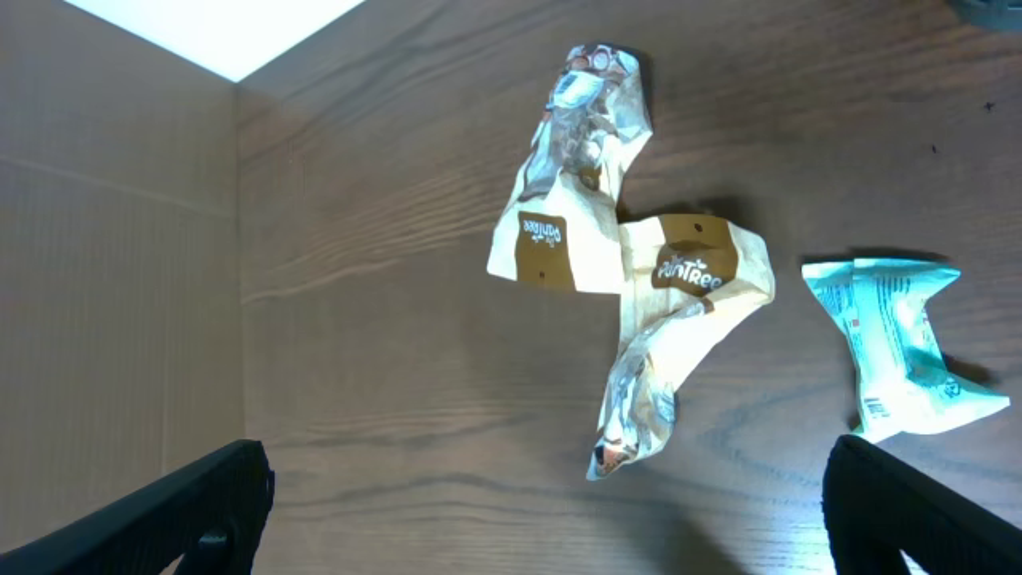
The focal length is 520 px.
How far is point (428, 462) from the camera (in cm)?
52.9
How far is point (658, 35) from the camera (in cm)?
45.5
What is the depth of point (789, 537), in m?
0.37
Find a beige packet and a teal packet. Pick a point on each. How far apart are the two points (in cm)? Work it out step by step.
Beige packet: pixel (554, 249), depth ≈ 43.9 cm
Teal packet: pixel (871, 289), depth ≈ 32.4 cm
Gap in the image plane ≈ 19.4 cm
Depth gap = 43.9 - 32.4 = 11.5 cm
Distance = √(gap in the image plane² + depth gap²) = √(19.4² + 11.5²) = 22.6 cm
